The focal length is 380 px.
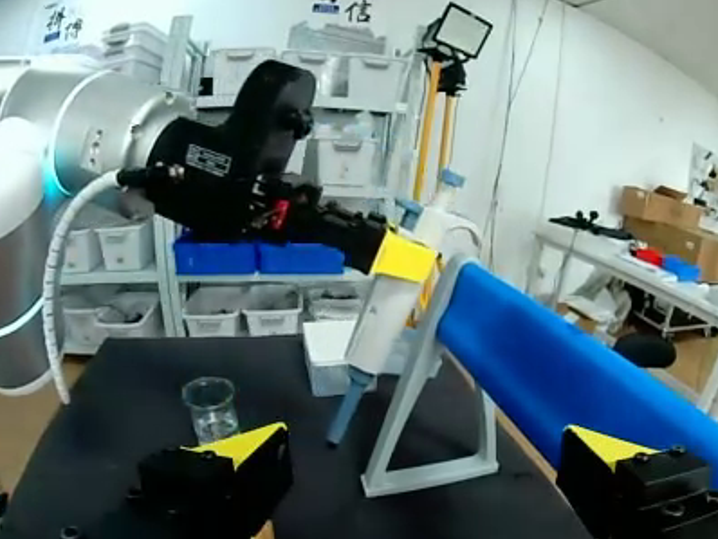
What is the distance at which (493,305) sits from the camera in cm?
25.4

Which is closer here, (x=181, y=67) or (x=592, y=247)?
(x=181, y=67)

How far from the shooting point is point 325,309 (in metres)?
2.083

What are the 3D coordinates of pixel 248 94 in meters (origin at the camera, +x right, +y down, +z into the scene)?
(-0.067, -0.099, 0.196)

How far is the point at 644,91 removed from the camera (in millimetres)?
2437

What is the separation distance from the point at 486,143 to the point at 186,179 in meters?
2.518

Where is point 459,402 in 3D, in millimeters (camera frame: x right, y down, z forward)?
(149, 204, 540)

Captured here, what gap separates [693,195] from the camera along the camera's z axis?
2808mm

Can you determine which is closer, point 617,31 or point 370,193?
point 370,193

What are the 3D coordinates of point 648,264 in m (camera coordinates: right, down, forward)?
(1.476, -0.056, 1.550)

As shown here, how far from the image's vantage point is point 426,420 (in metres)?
0.502

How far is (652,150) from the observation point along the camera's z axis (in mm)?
2625

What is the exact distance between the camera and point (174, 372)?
1.934 ft

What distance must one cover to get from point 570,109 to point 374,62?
173.6cm

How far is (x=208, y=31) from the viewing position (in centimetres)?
188.0

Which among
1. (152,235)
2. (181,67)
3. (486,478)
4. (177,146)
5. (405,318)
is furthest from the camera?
(152,235)

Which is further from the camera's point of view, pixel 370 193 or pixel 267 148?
pixel 370 193

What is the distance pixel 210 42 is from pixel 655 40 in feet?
11.349

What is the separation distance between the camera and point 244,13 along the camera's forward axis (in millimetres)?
1880

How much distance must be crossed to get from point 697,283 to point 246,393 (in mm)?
2117

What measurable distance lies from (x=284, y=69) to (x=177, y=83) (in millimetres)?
1722

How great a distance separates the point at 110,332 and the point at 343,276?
126.1 cm

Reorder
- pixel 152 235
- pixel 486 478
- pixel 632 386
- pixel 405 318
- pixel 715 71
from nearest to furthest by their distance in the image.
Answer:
pixel 632 386 < pixel 405 318 < pixel 486 478 < pixel 152 235 < pixel 715 71
